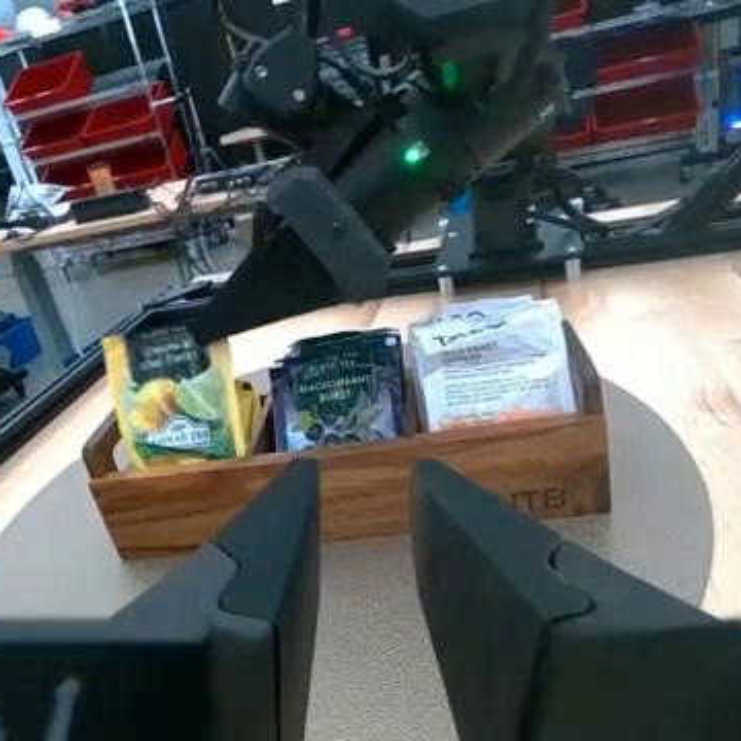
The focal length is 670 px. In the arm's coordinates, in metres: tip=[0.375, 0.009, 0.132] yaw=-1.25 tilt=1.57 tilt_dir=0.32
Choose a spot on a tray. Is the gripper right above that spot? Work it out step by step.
Tray: pixel (361, 490)
Spot straight below the gripper: below the picture
Gap right in the picture: about -0.004 m
Gap up in the picture: about 0.172 m
Picture right, in the arm's axes = (cos(yaw), sin(yaw)) = (cos(-1.25), sin(-1.25)) = (0.315, -0.949)
Picture up, in the arm's axes = (-sin(yaw), cos(yaw)) = (0.949, 0.315)
Move = gap right * picture right + gap up * picture up = -0.004 * (0.315, -0.949) + 0.172 * (0.949, 0.315) = (0.162, 0.058) m
Target = tip + move = (0.375, 0.009) + (0.162, 0.058) = (0.537, 0.067) m
Distance to move = sqrt(0.162^2 + 0.058^2) = 0.172 m
Lined up (within 0.02 m)? 0.172 >= 0.02, so no
